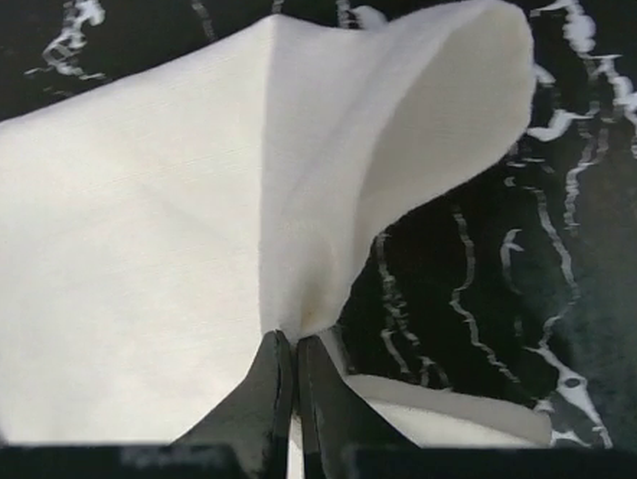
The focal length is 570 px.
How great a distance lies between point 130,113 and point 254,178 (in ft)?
0.21

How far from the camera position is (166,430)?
28.5cm

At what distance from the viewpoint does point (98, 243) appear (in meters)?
0.27

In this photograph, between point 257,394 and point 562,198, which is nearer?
point 257,394

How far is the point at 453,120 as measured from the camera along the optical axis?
0.19 metres

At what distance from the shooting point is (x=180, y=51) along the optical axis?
0.806ft

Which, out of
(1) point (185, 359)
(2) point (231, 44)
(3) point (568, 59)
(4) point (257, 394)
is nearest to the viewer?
(4) point (257, 394)

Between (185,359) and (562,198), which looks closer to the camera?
(562,198)

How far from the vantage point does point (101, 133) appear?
25.4cm

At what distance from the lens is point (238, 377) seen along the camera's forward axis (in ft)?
0.89

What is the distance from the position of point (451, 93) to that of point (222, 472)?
0.17 m

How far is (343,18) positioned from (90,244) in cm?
15.7

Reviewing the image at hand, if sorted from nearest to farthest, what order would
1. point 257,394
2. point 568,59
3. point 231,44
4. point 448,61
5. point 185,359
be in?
point 257,394 → point 448,61 → point 568,59 → point 231,44 → point 185,359

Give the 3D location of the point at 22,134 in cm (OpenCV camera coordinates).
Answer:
(-14.0, -4.9, 26.4)

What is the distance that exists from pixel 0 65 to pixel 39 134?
0.04 metres

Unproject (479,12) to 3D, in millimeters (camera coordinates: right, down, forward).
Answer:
(49, -69, 176)

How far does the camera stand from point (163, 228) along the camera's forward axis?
0.26m

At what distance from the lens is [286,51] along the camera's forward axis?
9.04 inches

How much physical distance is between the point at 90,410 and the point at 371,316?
0.527 ft

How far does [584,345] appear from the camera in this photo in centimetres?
23.5

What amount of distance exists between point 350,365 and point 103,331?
0.13 metres

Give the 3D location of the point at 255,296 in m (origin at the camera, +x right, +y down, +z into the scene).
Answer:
(-0.029, 0.027, 0.260)

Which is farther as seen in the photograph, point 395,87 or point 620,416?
point 620,416
